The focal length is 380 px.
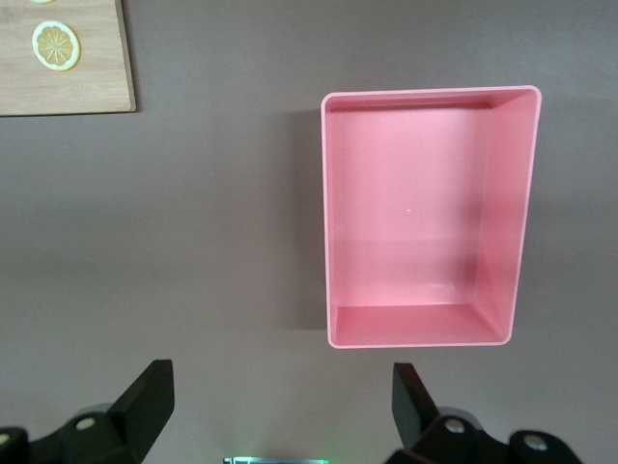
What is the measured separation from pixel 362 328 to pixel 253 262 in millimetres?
190

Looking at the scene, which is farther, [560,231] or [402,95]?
[560,231]

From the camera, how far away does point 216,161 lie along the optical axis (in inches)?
21.11

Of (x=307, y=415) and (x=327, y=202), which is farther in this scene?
(x=307, y=415)

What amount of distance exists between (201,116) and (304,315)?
336mm

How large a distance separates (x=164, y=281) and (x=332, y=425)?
15.04 inches

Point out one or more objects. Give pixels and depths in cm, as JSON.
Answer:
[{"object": "bin", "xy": [427, 216], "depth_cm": 54.8}]

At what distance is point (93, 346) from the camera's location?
24.55 inches

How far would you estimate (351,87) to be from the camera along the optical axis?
50.4 cm

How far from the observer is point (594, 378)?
0.612 meters

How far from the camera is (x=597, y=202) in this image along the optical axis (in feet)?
1.755

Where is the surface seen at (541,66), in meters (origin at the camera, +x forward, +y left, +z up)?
(0.489, -0.304, 0.221)

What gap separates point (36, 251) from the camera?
580mm

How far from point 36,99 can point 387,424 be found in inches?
29.30

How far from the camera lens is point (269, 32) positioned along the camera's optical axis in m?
0.488

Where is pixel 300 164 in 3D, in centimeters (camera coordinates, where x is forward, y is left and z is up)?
(53.4, 1.5, 9.8)

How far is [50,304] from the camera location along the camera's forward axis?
604mm

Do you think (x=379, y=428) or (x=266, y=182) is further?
(x=379, y=428)
